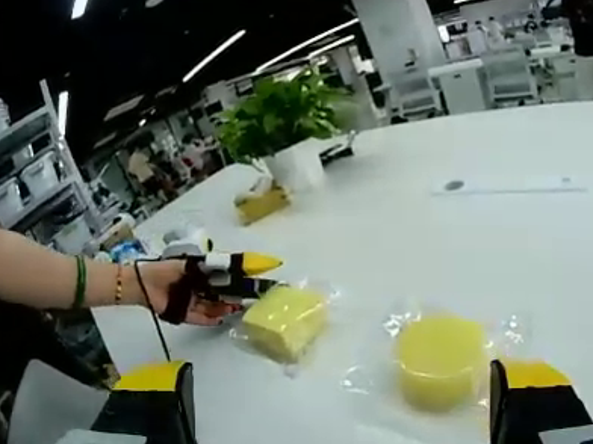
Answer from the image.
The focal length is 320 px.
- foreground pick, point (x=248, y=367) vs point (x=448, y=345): point (x=448, y=345)
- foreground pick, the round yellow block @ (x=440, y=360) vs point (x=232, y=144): the round yellow block @ (x=440, y=360)
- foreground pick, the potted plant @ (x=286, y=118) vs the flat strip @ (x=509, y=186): the flat strip
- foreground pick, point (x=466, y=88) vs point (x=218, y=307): point (x=218, y=307)
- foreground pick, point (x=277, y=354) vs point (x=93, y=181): point (x=277, y=354)
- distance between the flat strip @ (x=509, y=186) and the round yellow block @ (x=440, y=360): 37.8 cm
